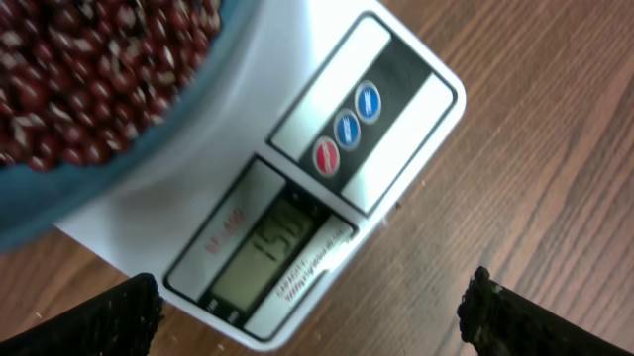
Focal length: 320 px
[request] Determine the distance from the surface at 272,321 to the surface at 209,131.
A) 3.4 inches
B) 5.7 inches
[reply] A
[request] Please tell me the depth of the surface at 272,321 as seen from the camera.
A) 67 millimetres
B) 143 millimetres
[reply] B
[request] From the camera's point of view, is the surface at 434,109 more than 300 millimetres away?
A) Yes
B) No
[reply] B
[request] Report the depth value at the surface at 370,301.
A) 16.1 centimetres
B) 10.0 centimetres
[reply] A
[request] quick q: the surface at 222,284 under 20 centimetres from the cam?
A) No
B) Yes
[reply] B
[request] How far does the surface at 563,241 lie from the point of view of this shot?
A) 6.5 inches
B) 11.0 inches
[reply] A
